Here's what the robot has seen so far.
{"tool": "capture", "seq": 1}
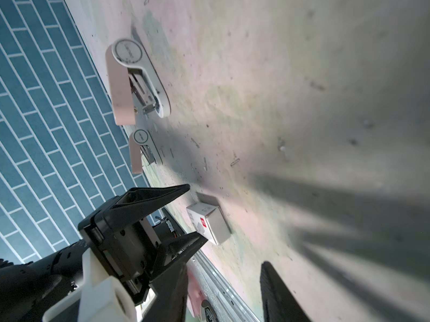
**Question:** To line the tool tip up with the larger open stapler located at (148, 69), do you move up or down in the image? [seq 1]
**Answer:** up

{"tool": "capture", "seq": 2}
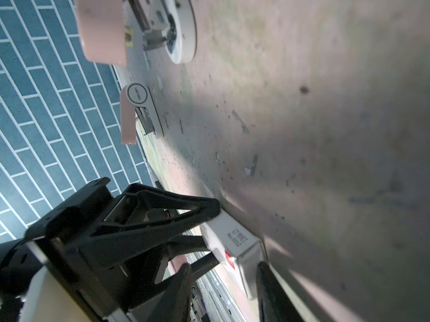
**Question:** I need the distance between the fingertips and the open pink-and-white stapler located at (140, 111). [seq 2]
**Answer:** 19.8 cm

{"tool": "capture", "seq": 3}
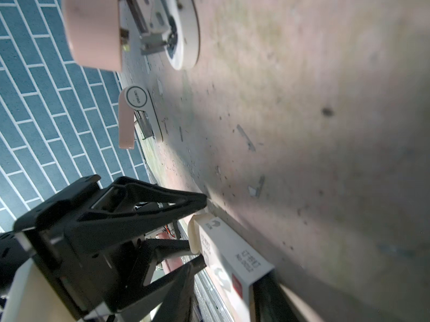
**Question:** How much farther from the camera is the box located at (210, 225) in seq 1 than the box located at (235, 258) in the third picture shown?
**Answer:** 7.3 cm

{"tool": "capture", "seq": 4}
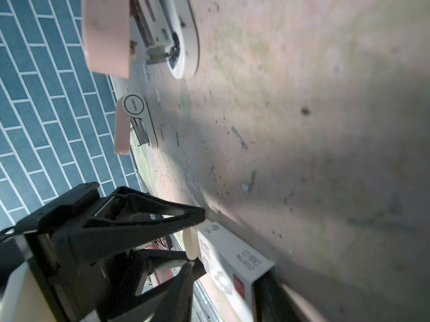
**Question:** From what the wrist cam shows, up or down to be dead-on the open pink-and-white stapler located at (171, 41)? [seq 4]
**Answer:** up

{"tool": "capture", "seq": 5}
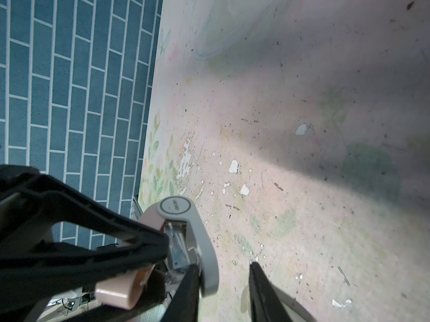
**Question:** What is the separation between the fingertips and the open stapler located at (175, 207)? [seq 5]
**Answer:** 5.3 cm

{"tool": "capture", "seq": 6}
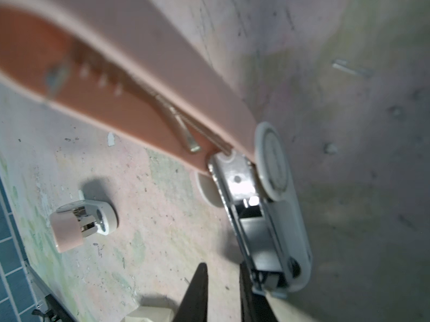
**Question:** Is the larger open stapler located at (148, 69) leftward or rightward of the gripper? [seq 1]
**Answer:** left

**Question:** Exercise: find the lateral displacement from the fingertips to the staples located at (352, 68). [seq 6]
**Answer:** right: 4.2 cm

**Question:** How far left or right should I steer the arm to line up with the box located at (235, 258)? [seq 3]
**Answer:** right: 0.8 cm

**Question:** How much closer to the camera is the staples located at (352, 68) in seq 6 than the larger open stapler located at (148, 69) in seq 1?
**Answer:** 10.2 cm

